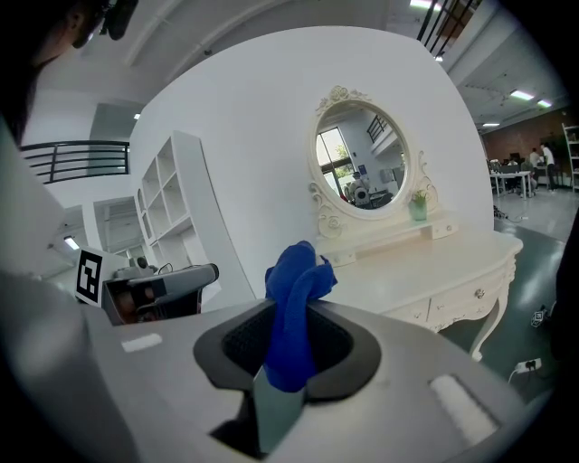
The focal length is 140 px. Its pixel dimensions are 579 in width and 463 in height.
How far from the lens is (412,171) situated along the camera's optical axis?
500 mm

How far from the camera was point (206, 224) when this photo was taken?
0.818m

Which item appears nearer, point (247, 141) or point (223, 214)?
point (247, 141)

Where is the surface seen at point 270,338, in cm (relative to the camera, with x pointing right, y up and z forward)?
(-1.4, -8.2, 8.8)

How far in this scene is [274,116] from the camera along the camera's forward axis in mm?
677

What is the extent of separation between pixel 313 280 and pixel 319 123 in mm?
758

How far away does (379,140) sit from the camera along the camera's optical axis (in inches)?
21.83

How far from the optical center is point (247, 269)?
1004 millimetres

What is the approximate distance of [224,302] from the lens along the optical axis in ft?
2.551

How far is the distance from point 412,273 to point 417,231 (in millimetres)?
322

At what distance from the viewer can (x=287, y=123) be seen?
66.8cm

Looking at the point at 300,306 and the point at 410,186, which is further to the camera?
the point at 410,186

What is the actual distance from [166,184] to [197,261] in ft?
2.538

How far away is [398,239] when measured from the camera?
1.885 feet

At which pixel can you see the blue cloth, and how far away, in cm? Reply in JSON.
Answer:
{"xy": [295, 307], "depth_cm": 9.0}

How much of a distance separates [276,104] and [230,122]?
0.361 metres

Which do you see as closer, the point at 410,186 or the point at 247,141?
the point at 410,186

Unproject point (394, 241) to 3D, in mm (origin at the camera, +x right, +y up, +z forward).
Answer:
(523, -52, 584)
